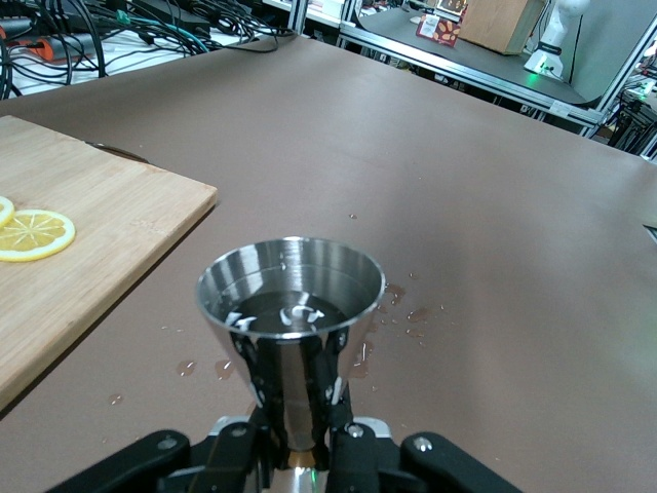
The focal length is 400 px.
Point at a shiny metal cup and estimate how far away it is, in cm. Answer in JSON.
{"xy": [288, 303], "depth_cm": 12.0}
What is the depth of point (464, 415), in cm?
29.9
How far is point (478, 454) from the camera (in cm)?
27.6
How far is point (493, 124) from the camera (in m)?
1.015
